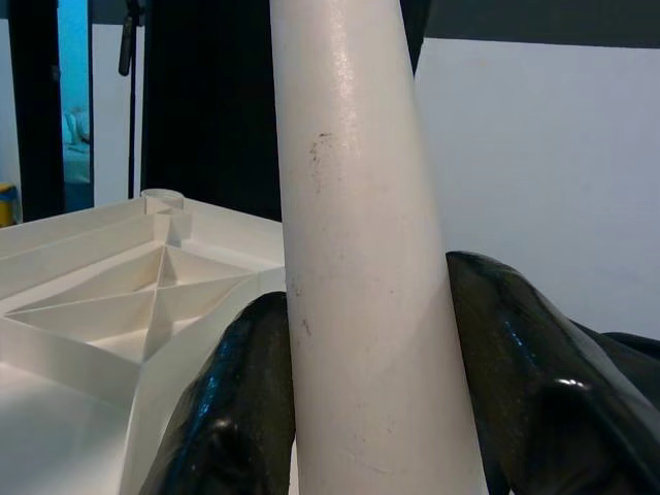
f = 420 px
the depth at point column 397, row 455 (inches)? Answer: 2.8 in
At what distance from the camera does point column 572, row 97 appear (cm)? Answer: 52.3 cm
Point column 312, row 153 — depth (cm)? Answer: 8.4 cm
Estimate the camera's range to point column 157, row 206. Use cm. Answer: 49.2 cm
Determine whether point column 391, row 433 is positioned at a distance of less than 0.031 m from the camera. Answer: Nope
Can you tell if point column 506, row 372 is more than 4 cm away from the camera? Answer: Yep
